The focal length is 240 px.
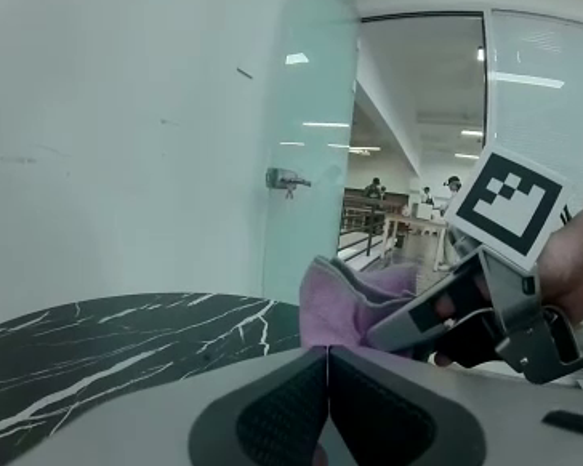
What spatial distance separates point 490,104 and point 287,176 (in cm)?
131.9

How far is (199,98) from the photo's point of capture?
73.7 centimetres

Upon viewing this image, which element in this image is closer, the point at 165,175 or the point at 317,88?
the point at 165,175

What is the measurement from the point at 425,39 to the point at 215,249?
216.4 centimetres

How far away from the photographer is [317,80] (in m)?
1.204

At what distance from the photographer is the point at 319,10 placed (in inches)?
42.36

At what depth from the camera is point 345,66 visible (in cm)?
139.6

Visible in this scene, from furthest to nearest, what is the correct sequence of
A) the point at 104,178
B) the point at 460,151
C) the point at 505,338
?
the point at 460,151 → the point at 104,178 → the point at 505,338

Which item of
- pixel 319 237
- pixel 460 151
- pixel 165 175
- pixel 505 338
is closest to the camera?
pixel 505 338

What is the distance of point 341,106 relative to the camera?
146.2 centimetres

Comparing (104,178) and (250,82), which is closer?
(104,178)

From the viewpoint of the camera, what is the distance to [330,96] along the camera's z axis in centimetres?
133.3

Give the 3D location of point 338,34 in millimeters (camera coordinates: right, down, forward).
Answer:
(264, -1276, 1268)

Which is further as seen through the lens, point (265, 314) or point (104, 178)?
point (104, 178)

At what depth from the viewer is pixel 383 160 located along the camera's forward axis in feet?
11.563

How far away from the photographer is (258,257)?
3.633ft

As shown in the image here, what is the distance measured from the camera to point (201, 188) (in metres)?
0.818

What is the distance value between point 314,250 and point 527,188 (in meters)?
1.426

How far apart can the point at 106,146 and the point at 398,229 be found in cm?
374.6

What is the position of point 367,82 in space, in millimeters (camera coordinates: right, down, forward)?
(767, -1610, 2231)

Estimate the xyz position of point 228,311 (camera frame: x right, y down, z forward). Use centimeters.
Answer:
(-13.2, 16.1, 48.6)

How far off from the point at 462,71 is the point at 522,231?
2.586m

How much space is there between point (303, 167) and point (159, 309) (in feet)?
3.307
